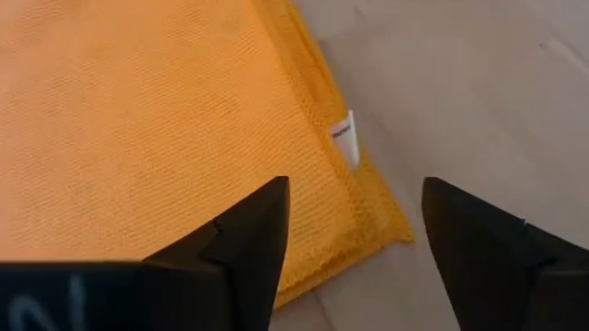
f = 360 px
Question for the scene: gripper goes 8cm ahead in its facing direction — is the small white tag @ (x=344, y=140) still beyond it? Nope.
